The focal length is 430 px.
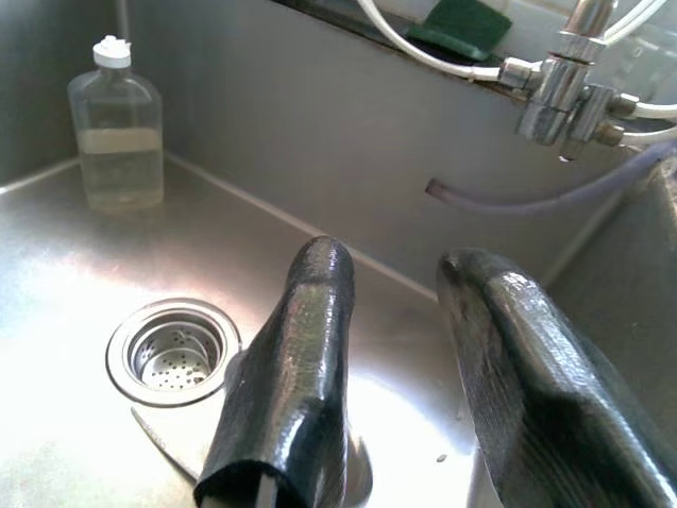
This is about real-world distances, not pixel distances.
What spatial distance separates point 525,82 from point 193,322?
1.029ft

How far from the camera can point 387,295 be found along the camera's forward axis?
43.4 centimetres

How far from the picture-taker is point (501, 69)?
21.2cm

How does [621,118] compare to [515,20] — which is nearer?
[621,118]

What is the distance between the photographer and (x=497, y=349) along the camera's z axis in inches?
2.59

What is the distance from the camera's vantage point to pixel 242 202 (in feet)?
1.61

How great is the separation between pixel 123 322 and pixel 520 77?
34.3 cm

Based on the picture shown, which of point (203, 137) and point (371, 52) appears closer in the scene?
point (371, 52)

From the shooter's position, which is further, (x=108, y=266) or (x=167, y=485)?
(x=108, y=266)

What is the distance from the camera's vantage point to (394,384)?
0.37 meters

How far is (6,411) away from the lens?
0.953 feet

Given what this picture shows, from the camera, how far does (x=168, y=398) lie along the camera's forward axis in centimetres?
32.5

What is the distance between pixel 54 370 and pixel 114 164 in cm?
19.6

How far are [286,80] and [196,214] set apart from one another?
17.5 centimetres

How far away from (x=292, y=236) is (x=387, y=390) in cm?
19.7

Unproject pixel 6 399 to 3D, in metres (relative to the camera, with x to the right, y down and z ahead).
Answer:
(-0.233, 0.102, 0.296)

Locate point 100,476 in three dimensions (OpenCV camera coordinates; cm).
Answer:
(-15.5, 14.5, 27.5)

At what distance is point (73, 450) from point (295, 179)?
0.989 feet

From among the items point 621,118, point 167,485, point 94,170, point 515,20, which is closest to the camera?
point 621,118

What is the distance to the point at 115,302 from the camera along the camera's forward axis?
370 mm

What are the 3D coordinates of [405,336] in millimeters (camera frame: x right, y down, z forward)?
(64, 79, 403)

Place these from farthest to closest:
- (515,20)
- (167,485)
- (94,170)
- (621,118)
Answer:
(94,170), (515,20), (167,485), (621,118)

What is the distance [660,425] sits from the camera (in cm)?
16.6
